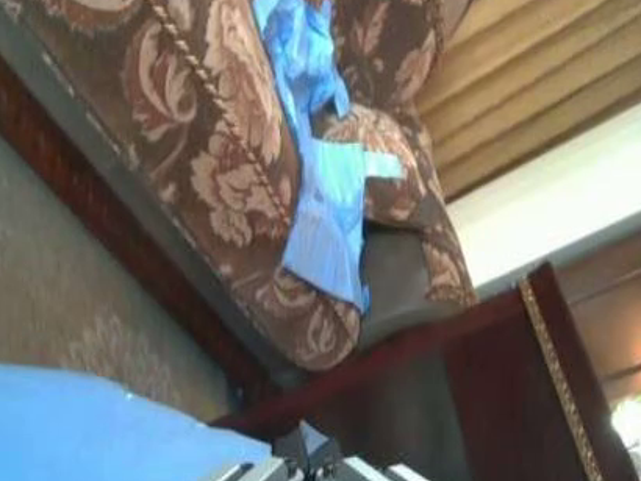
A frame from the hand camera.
Of point (463, 99) and point (230, 200), the camera is closer to point (230, 200).
Between point (541, 372) and point (99, 188), the one more in the foreground is point (541, 372).
In this image, the depth of point (219, 42) is roughly 81.0 centimeters.
The camera sees point (64, 83) at a depth of 71.7 centimeters.
Point (219, 42) and point (463, 99) sit about 243.4 centimeters from each other.
Seen from the camera, point (380, 285) lies at a depth of 138.8 centimeters.
A string stretched from point (380, 285) to point (541, 372) would measure 73.1 centimeters.
